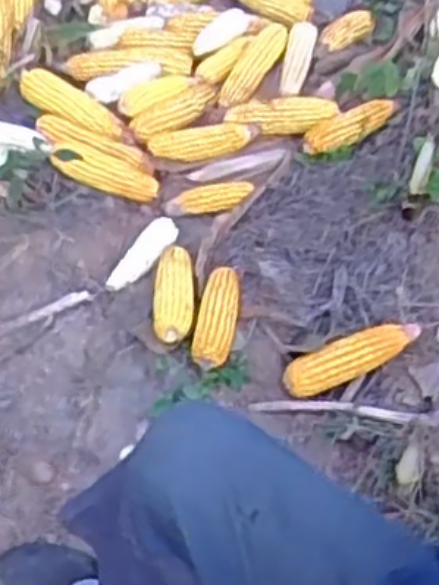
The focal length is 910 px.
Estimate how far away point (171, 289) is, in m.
1.302
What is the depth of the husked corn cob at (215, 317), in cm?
127.0
